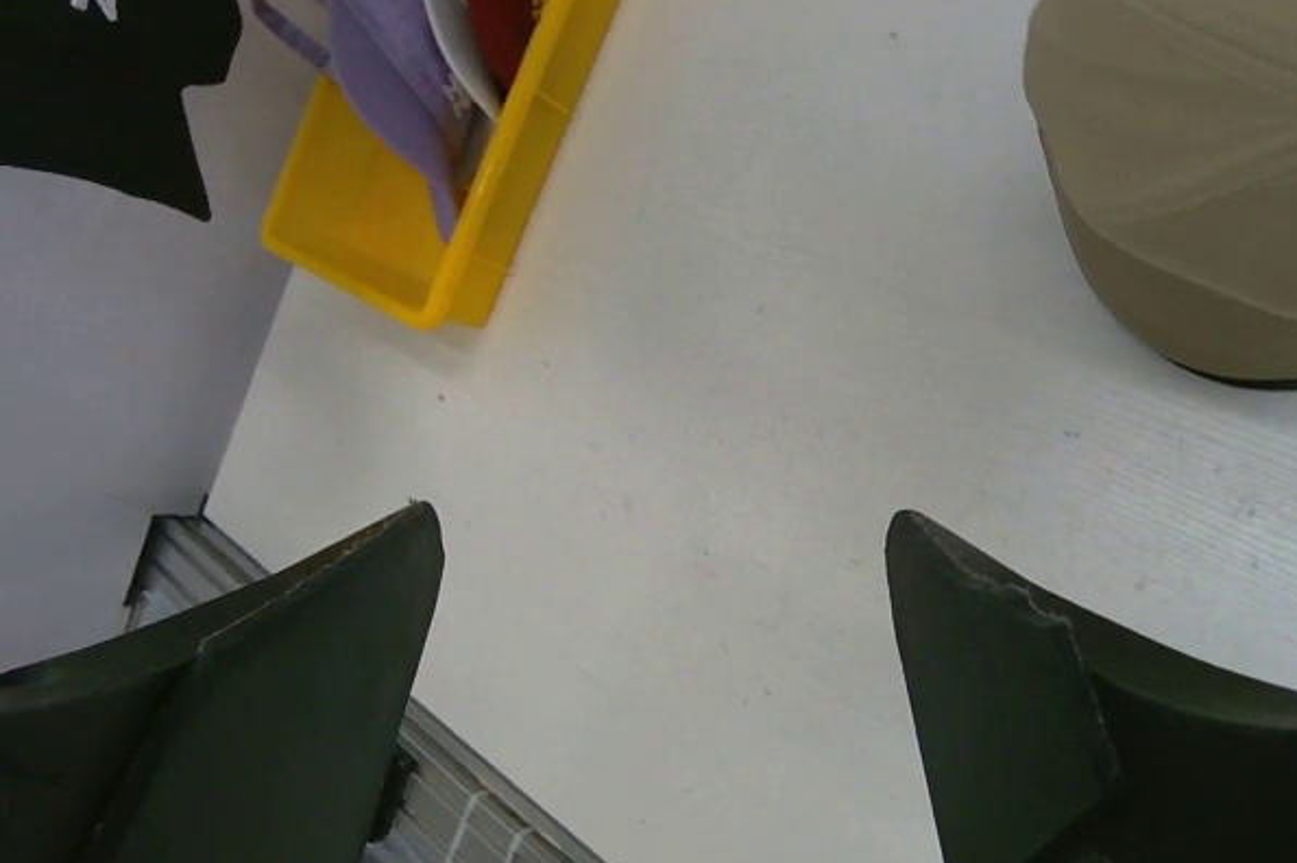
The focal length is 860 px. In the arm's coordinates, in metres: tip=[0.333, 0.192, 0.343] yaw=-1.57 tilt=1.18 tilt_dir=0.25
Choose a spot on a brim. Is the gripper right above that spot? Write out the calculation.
Brim: at (83, 123)
Where the gripper would land: (1025, 587)
Gap right in the picture ~ -0.364 m
Gap up in the picture ~ 0.217 m
Picture right, in the arm's axes = (cos(yaw), sin(yaw)) = (cos(-1.57), sin(-1.57)) = (0.001, -1.000)
Picture up, in the arm's axes = (-sin(yaw), cos(yaw)) = (1.000, 0.001)
Move = gap right * picture right + gap up * picture up = -0.364 * (0.001, -1.000) + 0.217 * (1.000, 0.001) = (0.217, 0.364) m
Goal = tip + move = (0.333, 0.192) + (0.217, 0.364) = (0.550, 0.556) m
Length of the move = sqrt(0.217**2 + 0.364**2) = 0.424 m
Lined up (within 0.02 m)? 0.424 >= 0.02, so no
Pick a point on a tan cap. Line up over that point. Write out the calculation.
Tan cap: at (1208, 73)
Where the gripper would land: (1025, 587)
Gap right in the picture ~ 0.095 m
Gap up in the picture ~ 0.117 m
Picture right, in the arm's axes = (cos(yaw), sin(yaw)) = (cos(-1.57), sin(-1.57)) = (0.001, -1.000)
Picture up, in the arm's axes = (-sin(yaw), cos(yaw)) = (1.000, 0.001)
Move = gap right * picture right + gap up * picture up = 0.095 * (0.001, -1.000) + 0.117 * (1.000, 0.001) = (0.117, -0.095) m
Goal = tip + move = (0.333, 0.192) + (0.117, -0.095) = (0.450, 0.097) m
Length of the move = sqrt(0.117**2 + (-0.095)**2) = 0.151 m
Lined up before the move (within 0.02 m)? 0.151 >= 0.02, so no
